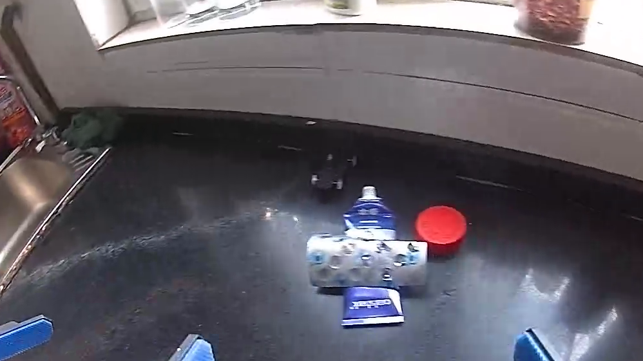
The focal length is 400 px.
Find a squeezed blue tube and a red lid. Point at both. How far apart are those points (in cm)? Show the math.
Squeezed blue tube: at (372, 215), depth ≈ 40.7 cm
Red lid: at (441, 229), depth ≈ 37.8 cm
Gap across the image ≈ 6.8 cm
Depth gap = 40.7 - 37.8 = 2.9 cm
Total distance = sqrt(gap across the image^2 + depth gap^2) = sqrt(6.8^2 + 2.9^2) = 7.4 cm
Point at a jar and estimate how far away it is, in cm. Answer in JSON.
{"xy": [549, 9], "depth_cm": 29.0}
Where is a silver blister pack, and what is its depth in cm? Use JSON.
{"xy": [367, 264], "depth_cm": 35.4}
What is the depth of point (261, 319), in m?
0.36
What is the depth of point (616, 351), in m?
0.29
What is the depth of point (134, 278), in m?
0.41
